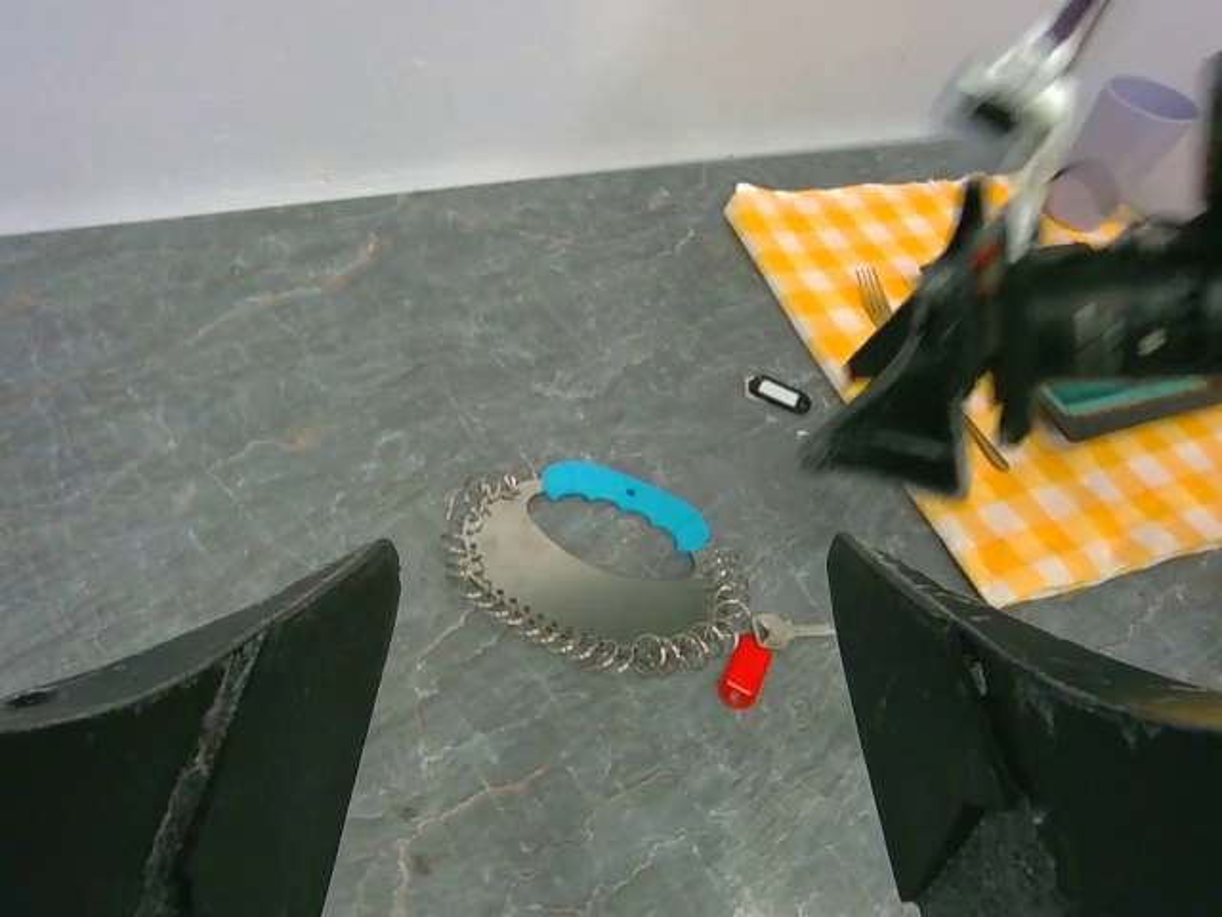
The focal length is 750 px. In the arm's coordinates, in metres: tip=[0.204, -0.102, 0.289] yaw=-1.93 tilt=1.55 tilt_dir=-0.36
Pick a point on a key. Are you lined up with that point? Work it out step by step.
Key: at (774, 631)
Going straight down, the gripper lands at: (552, 852)
Gap right in the picture ≈ 0.126 m
Gap up in the picture ≈ 0.123 m
Picture right, in the arm's axes = (cos(yaw), sin(yaw)) = (cos(-1.93), sin(-1.93)) = (-0.352, -0.936)
Picture up, in the arm's axes = (-sin(yaw), cos(yaw)) = (0.936, -0.352)
Move = gap right × picture right + gap up × picture up = 0.126 × (-0.352, -0.936) + 0.123 × (0.936, -0.352) = (0.071, -0.161) m
Goal = tip + move = (0.204, -0.102) + (0.071, -0.161) = (0.275, -0.263) m
Length of the move = √(0.071² + (-0.161)²) = 0.176 m
Lined up (within 0.02 m)? 0.176 ≥ 0.02, so no
